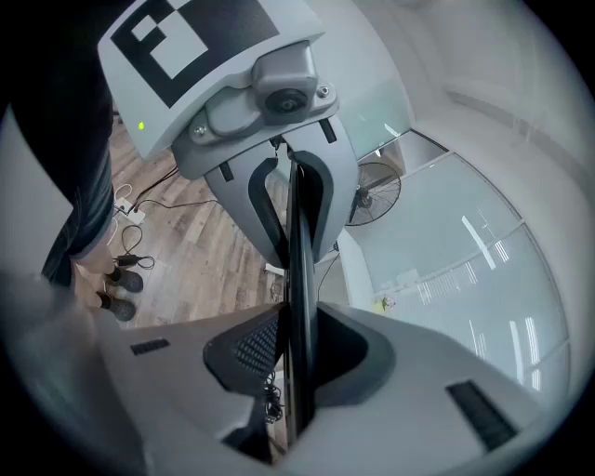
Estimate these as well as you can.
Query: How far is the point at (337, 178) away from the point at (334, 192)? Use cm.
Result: About 1.2 cm
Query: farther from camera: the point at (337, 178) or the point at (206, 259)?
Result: The point at (206, 259)
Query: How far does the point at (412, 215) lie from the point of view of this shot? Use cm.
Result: About 109.9 cm
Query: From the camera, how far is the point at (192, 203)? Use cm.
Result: About 93.9 cm
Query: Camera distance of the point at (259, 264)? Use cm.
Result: About 123.2 cm
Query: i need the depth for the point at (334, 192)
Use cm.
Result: About 10.6 cm
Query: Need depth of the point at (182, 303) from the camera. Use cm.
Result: About 63.8 cm
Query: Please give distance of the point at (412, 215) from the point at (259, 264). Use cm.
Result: About 149.6 cm
